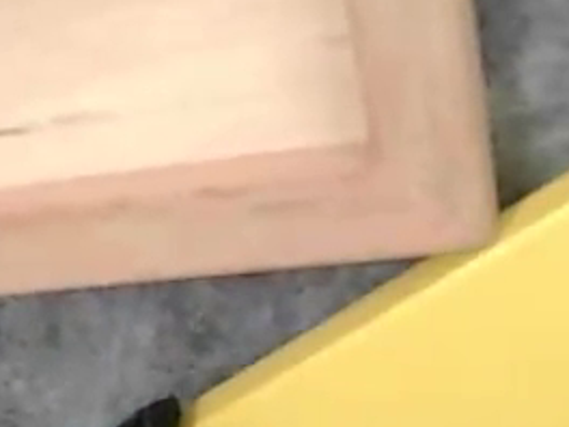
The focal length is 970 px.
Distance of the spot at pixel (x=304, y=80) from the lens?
roughly 97 millimetres
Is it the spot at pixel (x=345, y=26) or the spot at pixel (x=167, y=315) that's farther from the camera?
the spot at pixel (x=167, y=315)
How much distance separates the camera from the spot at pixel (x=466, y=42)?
roughly 87 millimetres
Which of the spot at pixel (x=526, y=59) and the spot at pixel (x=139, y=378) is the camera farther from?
the spot at pixel (x=139, y=378)
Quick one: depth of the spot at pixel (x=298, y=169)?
roughly 97 millimetres
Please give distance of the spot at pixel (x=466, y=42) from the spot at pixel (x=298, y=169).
roughly 21 millimetres
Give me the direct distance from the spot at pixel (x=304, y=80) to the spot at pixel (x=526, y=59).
roughly 21 millimetres
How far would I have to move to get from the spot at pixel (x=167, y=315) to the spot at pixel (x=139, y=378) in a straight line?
roughly 11 millimetres
